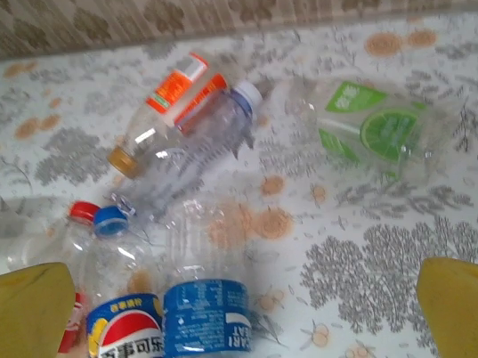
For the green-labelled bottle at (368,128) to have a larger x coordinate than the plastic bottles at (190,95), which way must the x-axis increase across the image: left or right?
right
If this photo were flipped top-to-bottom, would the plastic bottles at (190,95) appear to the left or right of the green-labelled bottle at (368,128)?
left
